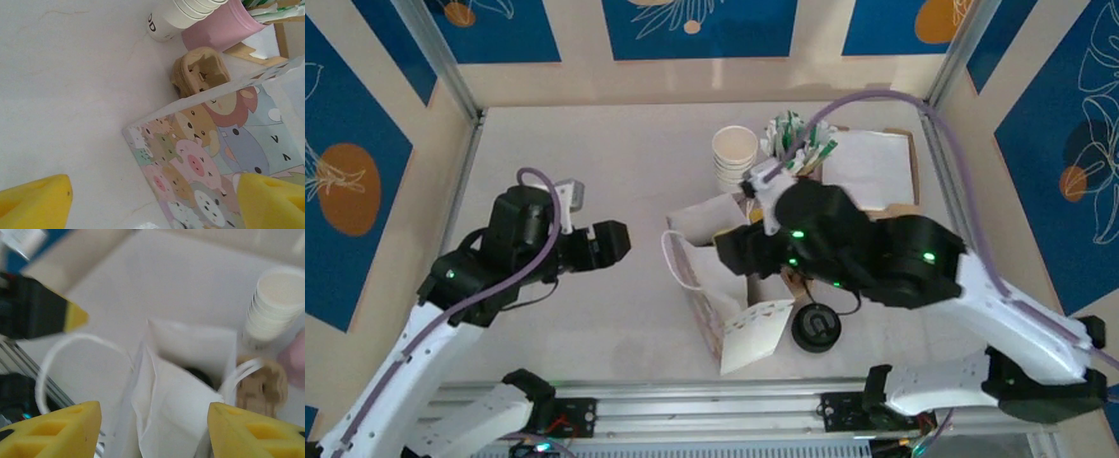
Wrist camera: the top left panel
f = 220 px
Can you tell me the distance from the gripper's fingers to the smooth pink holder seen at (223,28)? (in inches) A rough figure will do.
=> 15 inches
